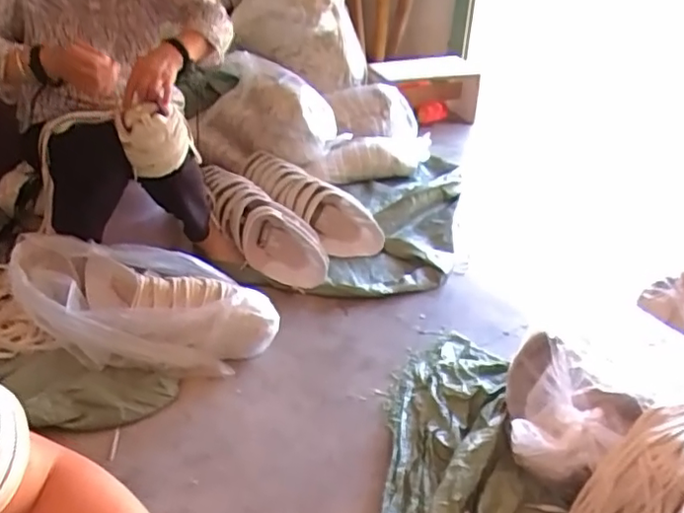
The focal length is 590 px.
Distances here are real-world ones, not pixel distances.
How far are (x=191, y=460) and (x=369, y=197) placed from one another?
0.847 metres

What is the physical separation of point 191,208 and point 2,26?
1.510 ft

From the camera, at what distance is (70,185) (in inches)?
46.50

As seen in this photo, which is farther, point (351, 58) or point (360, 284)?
point (351, 58)

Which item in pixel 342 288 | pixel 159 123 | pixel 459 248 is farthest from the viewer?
pixel 459 248

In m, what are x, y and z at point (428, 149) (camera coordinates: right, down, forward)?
(0.276, -0.340, 1.860)

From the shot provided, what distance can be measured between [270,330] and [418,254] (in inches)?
17.29

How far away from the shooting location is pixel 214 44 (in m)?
1.101

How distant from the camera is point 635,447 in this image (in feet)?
2.729

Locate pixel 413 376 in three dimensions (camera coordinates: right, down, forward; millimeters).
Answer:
(141, 238, 1161)

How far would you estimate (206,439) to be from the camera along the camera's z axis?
1.040 metres

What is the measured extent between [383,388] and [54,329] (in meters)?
0.624

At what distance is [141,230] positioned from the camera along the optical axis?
1.457 meters

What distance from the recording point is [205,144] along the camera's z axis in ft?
5.266

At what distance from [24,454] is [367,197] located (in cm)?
131.2

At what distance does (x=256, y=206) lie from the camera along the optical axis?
1.346 m

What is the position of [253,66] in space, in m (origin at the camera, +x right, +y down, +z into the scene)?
(-0.228, -0.487, 1.500)

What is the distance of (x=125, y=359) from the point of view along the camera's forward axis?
1.096m

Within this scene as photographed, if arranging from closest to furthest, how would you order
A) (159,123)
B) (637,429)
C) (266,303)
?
(637,429) < (159,123) < (266,303)

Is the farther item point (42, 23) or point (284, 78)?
point (284, 78)

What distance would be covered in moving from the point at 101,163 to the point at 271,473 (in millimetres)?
658

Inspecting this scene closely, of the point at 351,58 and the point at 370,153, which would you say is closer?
the point at 370,153

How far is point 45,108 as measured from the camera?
111.3 cm
